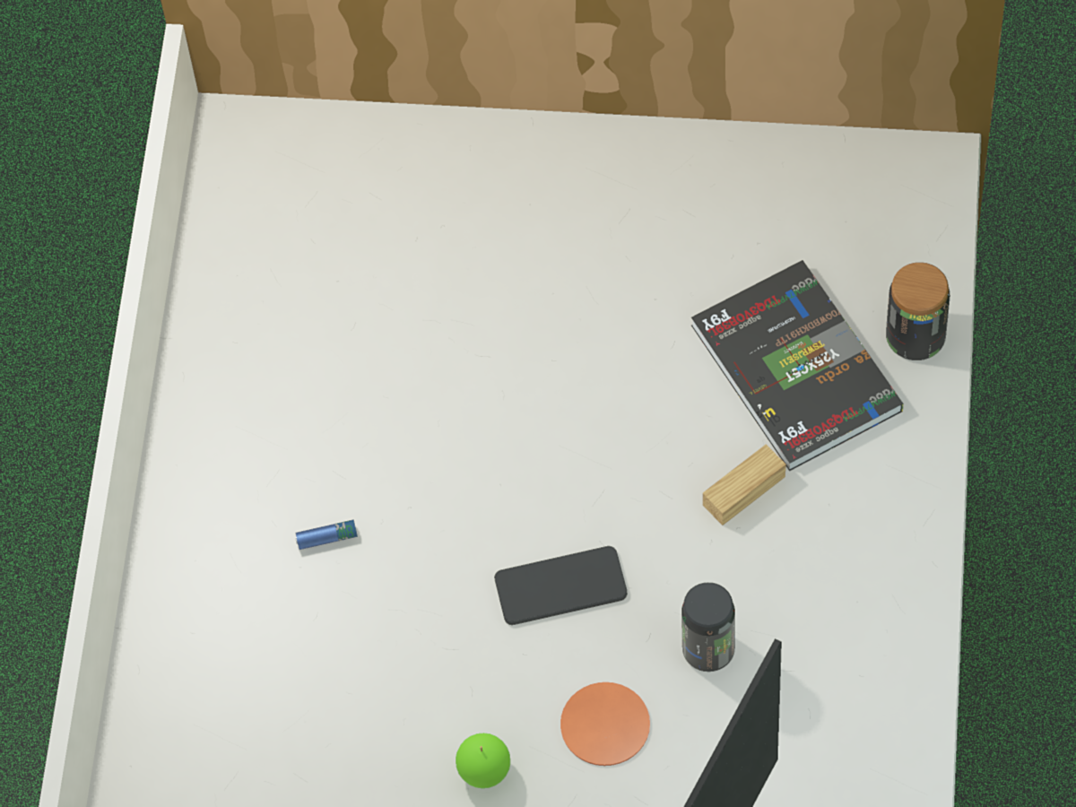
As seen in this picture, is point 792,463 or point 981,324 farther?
point 981,324

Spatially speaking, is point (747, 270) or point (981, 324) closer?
point (747, 270)

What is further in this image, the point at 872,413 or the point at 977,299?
the point at 977,299

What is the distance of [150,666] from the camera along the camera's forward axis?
431.3 cm

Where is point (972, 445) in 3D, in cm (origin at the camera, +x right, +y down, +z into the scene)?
(61.9, 5.9, 537.1)

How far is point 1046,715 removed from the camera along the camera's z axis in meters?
5.169

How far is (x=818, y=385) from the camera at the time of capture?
14.519 ft

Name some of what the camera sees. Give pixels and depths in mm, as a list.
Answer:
- book [796,365]: 4439 mm

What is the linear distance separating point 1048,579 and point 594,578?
1137mm

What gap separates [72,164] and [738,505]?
1674mm

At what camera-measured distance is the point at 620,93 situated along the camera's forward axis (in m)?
4.598

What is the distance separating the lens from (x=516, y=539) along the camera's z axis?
172.05 inches

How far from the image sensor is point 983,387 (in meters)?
5.414

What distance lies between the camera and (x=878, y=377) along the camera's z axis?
14.523 feet

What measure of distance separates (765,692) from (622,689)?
0.422 metres

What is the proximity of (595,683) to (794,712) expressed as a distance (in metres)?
0.227

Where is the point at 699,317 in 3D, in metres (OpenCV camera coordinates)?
(0.192, -0.102, 4.475)

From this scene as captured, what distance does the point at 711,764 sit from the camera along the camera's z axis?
3.777m
